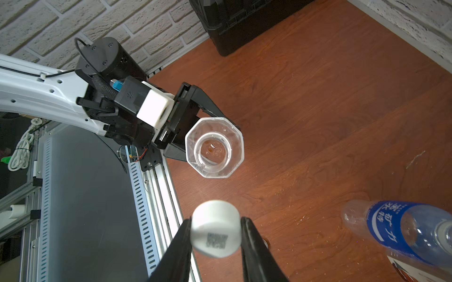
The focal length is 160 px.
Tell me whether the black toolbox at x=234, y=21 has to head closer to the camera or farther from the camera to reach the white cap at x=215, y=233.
closer

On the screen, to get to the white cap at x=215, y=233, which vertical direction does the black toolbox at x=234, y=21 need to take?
down

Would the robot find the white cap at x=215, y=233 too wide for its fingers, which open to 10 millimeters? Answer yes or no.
yes

